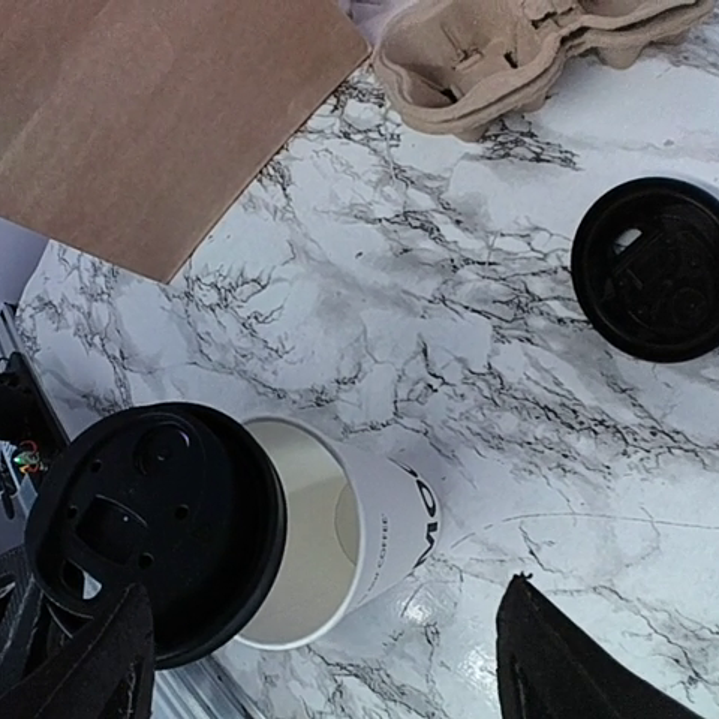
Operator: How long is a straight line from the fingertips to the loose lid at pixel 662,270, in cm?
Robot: 22.3 centimeters
